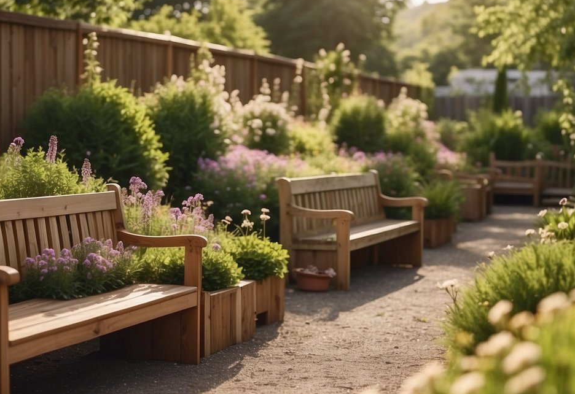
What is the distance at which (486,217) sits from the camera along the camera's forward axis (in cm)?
1659

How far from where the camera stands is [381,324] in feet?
23.7

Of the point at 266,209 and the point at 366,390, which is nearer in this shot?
the point at 366,390

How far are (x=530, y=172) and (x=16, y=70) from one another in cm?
1353

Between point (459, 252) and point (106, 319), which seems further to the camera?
point (459, 252)

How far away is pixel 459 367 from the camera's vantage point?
137 inches

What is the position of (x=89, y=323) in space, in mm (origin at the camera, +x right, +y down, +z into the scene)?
(-1040, 665, 4717)

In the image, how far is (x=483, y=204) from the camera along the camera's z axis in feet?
53.1

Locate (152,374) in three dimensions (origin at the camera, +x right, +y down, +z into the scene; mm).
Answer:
(-838, 1102, 5569)

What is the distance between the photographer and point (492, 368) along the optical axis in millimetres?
2625

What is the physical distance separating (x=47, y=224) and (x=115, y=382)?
1.07 meters

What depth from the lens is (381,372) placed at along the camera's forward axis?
564 centimetres

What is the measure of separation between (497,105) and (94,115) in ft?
60.3

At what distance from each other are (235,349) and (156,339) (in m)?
0.63

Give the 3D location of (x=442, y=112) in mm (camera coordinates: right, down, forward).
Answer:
(5141, -2830, 30289)

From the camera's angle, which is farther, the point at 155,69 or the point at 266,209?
the point at 155,69

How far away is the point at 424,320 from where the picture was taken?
7335 millimetres

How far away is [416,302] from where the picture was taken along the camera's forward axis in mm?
8221

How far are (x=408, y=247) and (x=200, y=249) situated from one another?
5.26 m

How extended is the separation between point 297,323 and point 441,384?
453 centimetres

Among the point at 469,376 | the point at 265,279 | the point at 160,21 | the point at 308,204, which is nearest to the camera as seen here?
the point at 469,376

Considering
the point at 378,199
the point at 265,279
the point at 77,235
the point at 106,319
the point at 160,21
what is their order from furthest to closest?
the point at 160,21
the point at 378,199
the point at 265,279
the point at 77,235
the point at 106,319

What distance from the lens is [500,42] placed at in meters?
19.1
